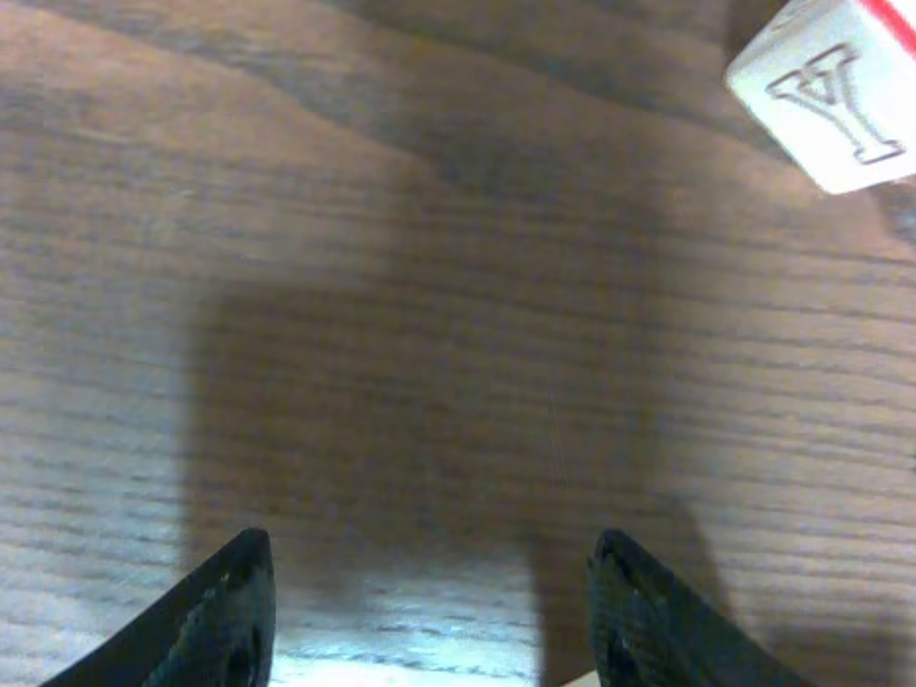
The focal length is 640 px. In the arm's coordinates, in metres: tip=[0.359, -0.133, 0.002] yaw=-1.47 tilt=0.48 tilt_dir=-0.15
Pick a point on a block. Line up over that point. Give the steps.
Block: at (891, 75)
Where the gripper would land: (412, 544)
Offset right in the image ≈ 0.061 m
Offset up in the image ≈ 0.071 m
Image right, in the arm's axes = (cos(yaw), sin(yaw)) = (cos(-1.47), sin(-1.47)) = (0.101, -0.995)
Image up, in the arm's axes = (-sin(yaw), cos(yaw)) = (0.995, 0.101)
Move = offset right * image right + offset up * image up = 0.061 * (0.101, -0.995) + 0.071 * (0.995, 0.101) = (0.077, -0.054) m
Target = tip + move = (0.359, -0.133) + (0.077, -0.054) = (0.436, -0.187) m
Distance to move = sqrt(0.077^2 + (-0.054)^2) = 0.094 m
Lined up before the move (within 0.02 m)? 0.094 >= 0.02, so no
